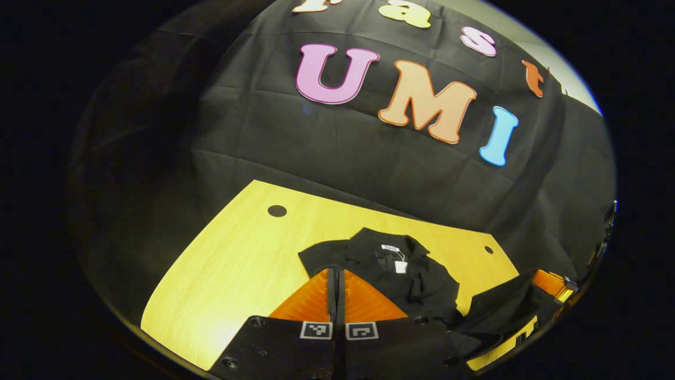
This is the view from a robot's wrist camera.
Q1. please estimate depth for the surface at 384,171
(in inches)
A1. 26.4

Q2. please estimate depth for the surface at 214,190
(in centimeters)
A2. 76.2

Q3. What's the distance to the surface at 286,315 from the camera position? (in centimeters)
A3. 7.4

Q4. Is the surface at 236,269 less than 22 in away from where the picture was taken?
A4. yes

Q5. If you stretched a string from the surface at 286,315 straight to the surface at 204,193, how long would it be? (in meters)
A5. 0.945

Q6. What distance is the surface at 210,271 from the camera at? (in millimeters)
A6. 244

